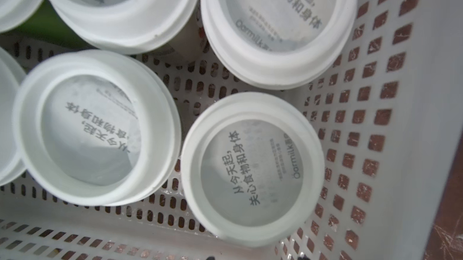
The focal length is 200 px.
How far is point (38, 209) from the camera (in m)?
0.179
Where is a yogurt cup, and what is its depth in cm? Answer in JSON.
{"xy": [252, 166], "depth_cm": 10.2}
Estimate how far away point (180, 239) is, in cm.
18.0
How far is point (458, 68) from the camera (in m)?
0.067
